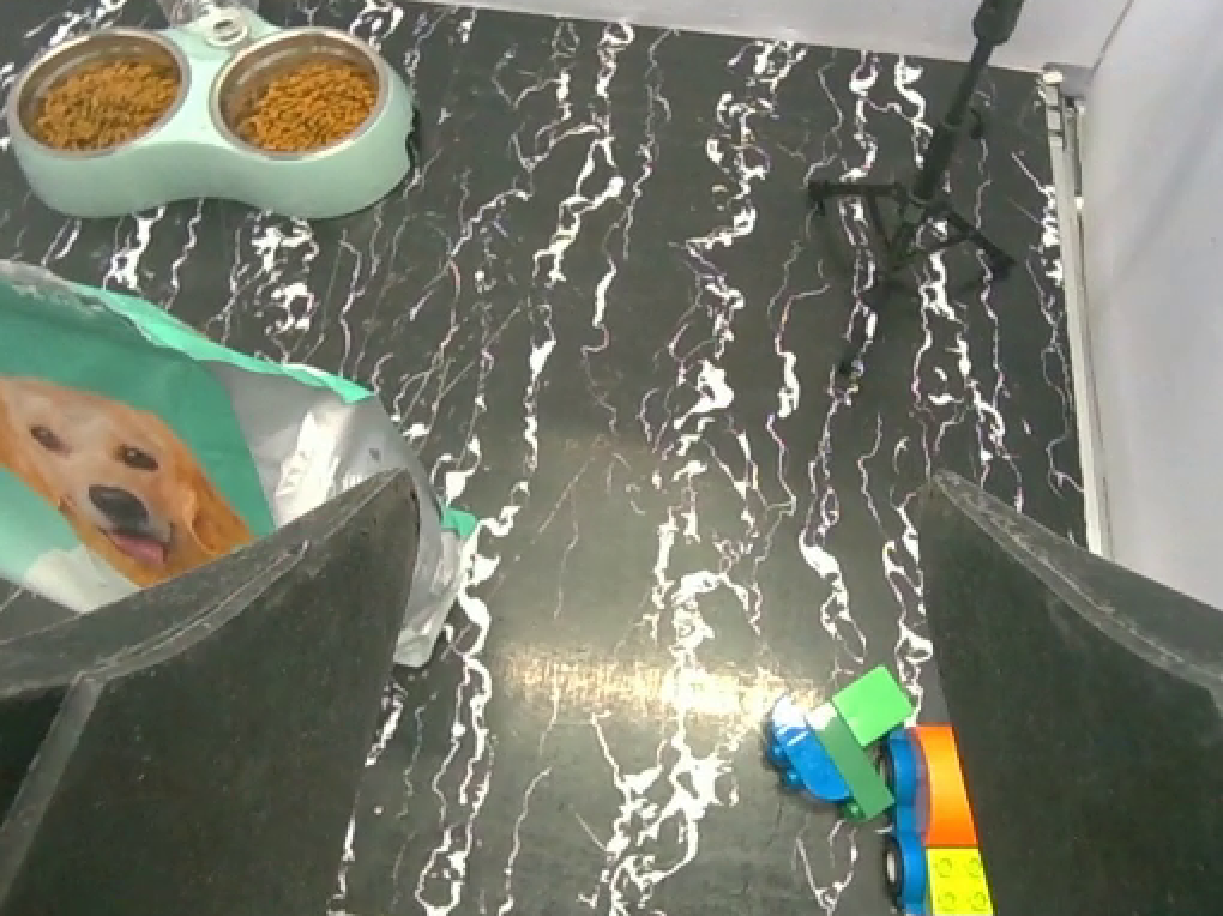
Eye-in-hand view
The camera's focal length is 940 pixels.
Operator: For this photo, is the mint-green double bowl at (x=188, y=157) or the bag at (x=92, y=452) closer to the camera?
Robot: The bag is closest.
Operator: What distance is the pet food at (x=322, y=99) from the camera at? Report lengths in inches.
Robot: Maybe 29.2 inches.
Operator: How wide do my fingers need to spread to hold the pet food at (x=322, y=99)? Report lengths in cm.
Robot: The pet food at (x=322, y=99): about 10.9 centimetres.
